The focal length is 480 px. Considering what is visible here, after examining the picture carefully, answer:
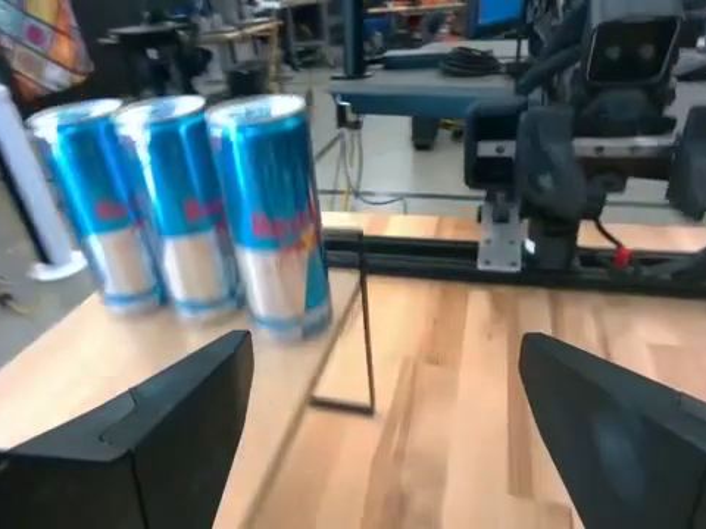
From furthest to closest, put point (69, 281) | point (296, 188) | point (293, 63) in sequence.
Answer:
point (293, 63), point (69, 281), point (296, 188)

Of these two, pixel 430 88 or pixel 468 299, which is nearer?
pixel 468 299

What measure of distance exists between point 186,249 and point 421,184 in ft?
9.15

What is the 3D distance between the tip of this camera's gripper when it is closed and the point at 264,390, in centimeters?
16.3

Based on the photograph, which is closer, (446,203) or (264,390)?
(264,390)

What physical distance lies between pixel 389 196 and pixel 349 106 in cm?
186.9

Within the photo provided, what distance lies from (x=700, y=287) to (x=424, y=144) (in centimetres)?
316.3

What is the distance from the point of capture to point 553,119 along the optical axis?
0.920 ft

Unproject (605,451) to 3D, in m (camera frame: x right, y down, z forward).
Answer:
(0.041, 0.031, 0.077)

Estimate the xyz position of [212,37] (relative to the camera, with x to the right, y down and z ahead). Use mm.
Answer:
(-1233, -1992, 4151)

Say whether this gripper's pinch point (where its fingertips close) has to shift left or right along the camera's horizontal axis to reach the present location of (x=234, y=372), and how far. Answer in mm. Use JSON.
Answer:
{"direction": "left", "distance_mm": 31}

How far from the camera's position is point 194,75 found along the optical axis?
14.029 feet

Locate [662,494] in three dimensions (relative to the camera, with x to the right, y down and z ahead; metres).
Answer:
(0.043, 0.032, 0.066)

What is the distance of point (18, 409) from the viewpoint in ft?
0.83

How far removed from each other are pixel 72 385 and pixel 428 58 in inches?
38.01

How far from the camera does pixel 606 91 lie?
29.3 cm

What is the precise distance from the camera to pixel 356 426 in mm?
408

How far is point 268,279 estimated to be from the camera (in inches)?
10.39

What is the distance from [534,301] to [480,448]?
0.21m

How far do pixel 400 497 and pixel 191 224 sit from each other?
246mm

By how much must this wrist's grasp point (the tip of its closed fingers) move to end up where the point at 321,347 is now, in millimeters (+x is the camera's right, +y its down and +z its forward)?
(-27, 29, 173)

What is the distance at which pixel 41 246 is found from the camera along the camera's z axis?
230.3 centimetres

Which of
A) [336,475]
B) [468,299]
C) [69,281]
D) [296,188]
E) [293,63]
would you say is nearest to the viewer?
[296,188]

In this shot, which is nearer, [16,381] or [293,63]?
[16,381]

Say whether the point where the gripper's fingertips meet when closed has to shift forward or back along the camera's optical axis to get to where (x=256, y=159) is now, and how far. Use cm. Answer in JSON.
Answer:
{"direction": "forward", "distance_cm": 12.1}

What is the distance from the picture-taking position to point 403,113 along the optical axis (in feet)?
3.05

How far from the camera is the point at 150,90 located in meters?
4.32
